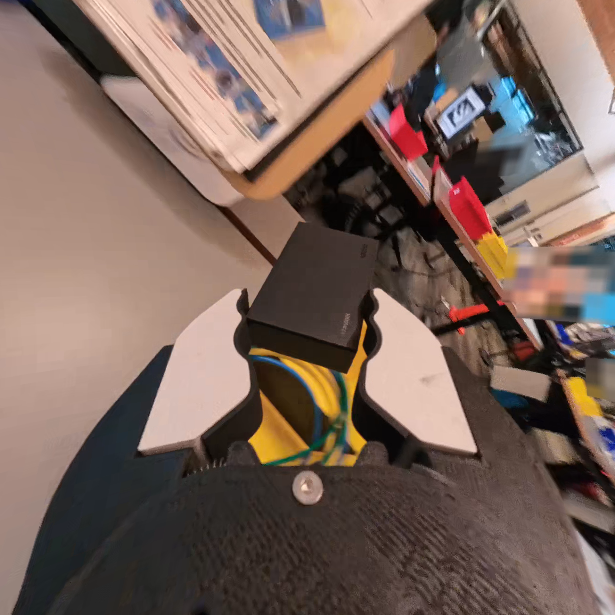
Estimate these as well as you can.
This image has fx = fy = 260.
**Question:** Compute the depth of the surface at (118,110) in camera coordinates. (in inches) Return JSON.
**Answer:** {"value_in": 14.3}

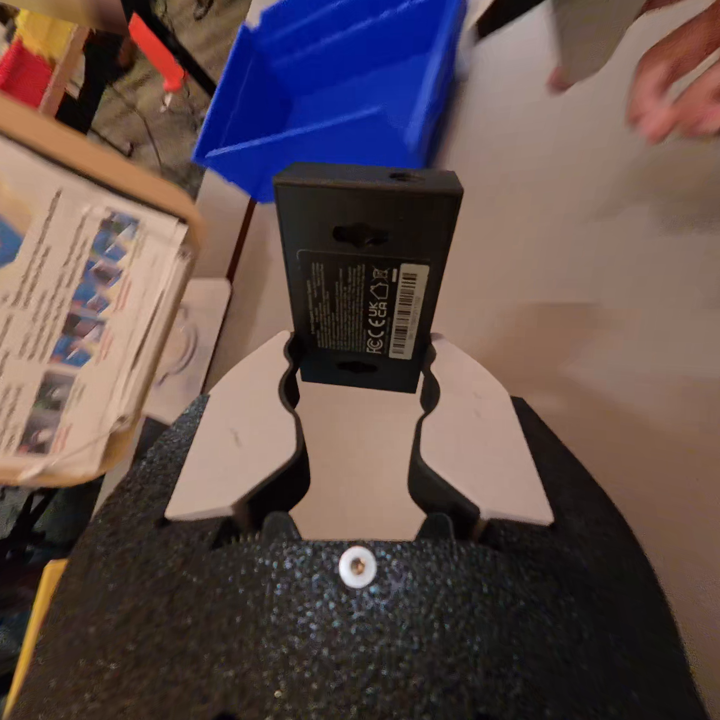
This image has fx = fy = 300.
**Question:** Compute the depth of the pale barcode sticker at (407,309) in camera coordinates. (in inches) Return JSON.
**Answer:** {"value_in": 4.2}

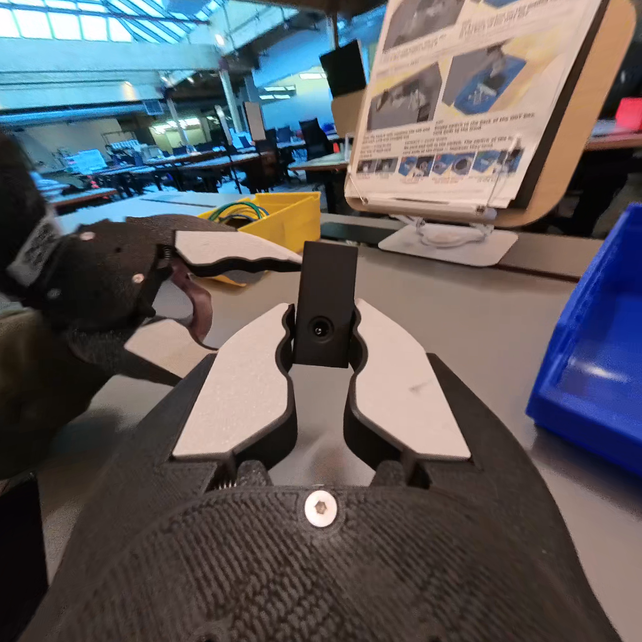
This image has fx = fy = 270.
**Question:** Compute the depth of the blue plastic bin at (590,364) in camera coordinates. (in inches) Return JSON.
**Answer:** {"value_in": 10.2}

